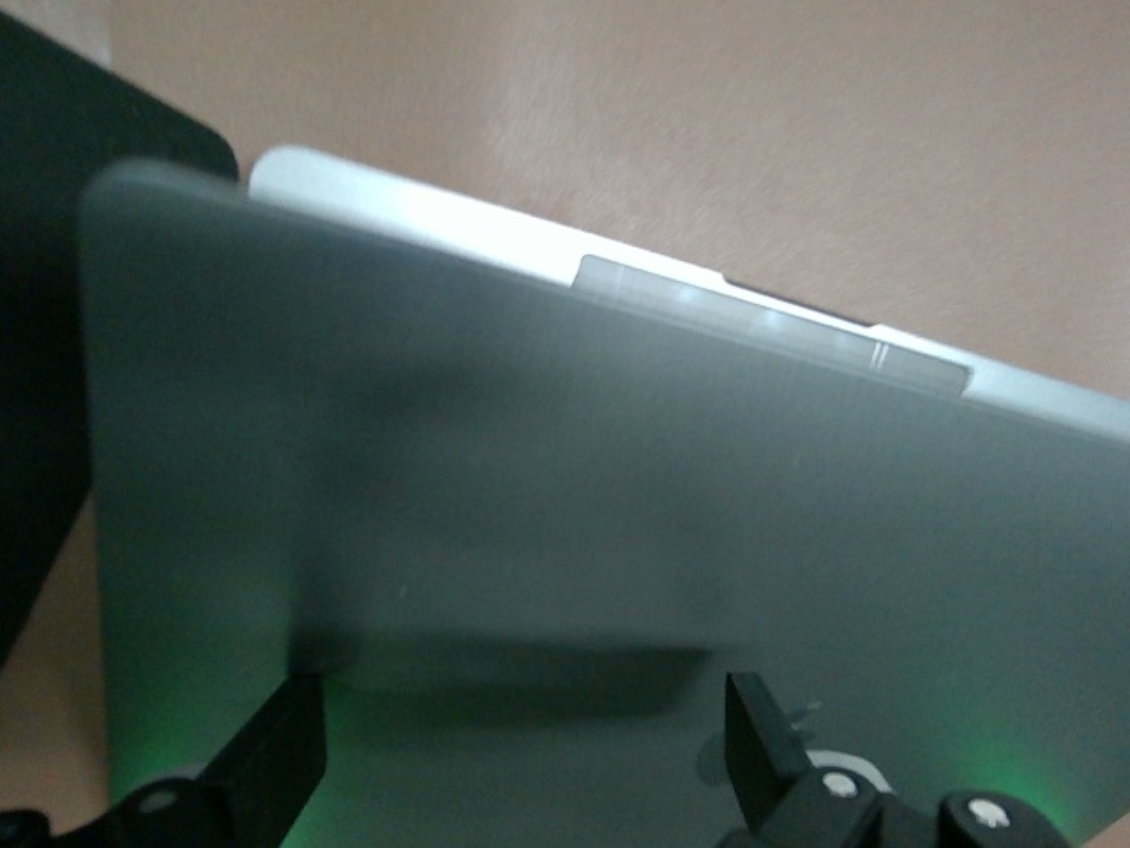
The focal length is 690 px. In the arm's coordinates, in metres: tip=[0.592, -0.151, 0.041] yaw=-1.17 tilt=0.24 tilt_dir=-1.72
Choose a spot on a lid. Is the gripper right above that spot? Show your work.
Lid: pixel (530, 493)
Where the gripper would land: (527, 690)
Gap right in the image ~ 0.000 m
Gap up in the image ~ 0.056 m
Image right, in the arm's axes = (cos(yaw), sin(yaw)) = (cos(-1.17), sin(-1.17)) = (0.390, -0.921)
Image up, in the arm's axes = (-sin(yaw), cos(yaw)) = (0.921, 0.390)
Move = gap right * image right + gap up * image up = 0.000 * (0.390, -0.921) + 0.056 * (0.921, 0.390) = (0.052, 0.022) m
Target = tip + move = (0.592, -0.151) + (0.052, 0.022) = (0.644, -0.129) m
Length of the move = sqrt(0.052**2 + 0.022**2) = 0.056 m
Lined up (within 0.02 m)? 0.056 >= 0.02, so no
